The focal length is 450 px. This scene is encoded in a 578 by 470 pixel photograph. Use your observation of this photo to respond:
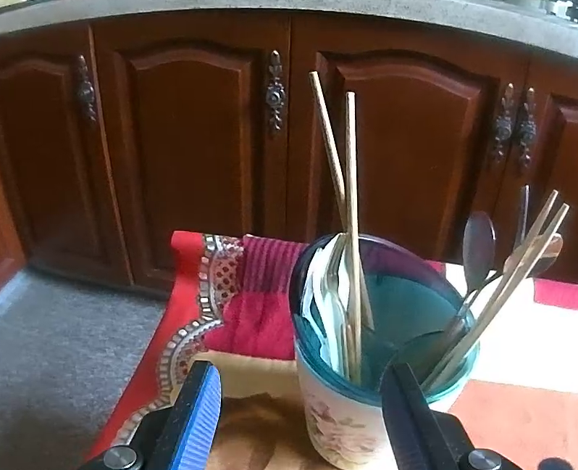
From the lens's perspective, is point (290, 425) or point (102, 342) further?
point (102, 342)

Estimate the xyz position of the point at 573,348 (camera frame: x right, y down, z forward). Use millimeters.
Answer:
(283, 108, 369)

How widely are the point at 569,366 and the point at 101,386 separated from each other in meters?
0.96

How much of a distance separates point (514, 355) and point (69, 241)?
1085mm

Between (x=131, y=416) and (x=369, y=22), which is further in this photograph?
(x=369, y=22)

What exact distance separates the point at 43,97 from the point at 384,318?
2.992 feet

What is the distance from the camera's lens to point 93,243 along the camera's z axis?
1075 millimetres

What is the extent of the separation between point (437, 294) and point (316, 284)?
94 mm

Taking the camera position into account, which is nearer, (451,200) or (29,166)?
(451,200)

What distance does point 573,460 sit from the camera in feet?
0.94

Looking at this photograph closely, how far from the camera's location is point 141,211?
986 millimetres

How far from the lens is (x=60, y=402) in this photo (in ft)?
2.96

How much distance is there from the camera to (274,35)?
70.8cm

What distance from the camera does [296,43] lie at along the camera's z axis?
27.89 inches

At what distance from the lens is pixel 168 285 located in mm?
1097

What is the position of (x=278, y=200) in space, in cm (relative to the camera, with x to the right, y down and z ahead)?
(-2.1, -6.9, 89.2)

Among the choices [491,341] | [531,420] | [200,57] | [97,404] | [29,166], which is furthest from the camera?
[29,166]

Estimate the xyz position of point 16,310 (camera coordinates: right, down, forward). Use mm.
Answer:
(-811, 207, 1134)

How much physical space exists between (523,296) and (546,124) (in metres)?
0.44

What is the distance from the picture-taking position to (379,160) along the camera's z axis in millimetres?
795

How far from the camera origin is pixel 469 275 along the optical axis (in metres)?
0.28

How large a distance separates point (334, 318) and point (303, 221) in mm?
627

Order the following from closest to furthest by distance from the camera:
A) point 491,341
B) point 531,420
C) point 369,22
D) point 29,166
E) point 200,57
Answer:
point 531,420
point 491,341
point 369,22
point 200,57
point 29,166
